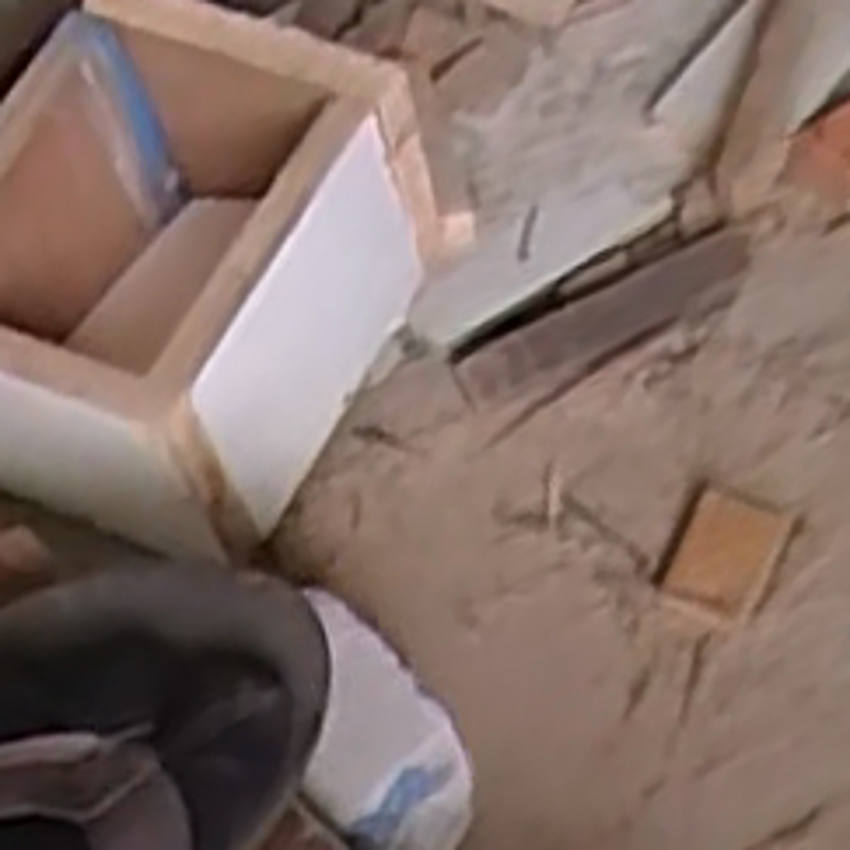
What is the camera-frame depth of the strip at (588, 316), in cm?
81.1
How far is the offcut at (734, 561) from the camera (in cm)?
74.5
